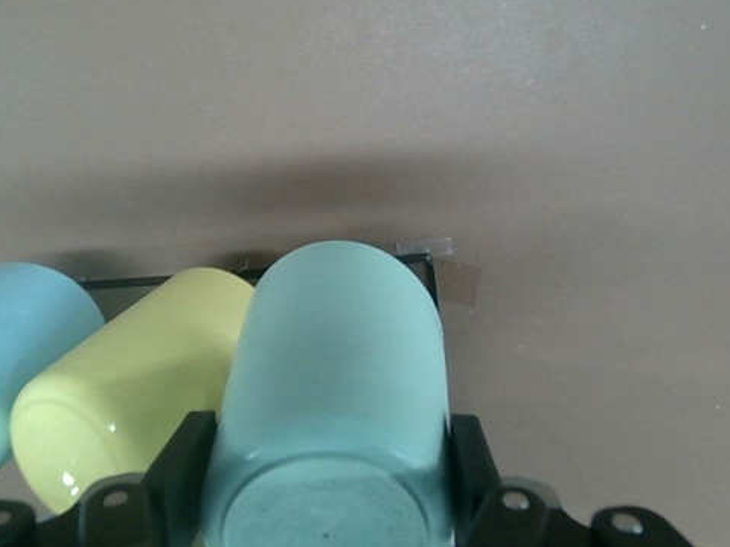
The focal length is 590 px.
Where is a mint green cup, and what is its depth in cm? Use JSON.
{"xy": [326, 499], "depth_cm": 11.8}
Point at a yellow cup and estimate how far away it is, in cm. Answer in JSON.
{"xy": [95, 416], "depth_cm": 17.4}
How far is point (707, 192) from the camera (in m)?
0.313
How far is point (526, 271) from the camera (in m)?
0.327
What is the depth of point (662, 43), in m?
0.298
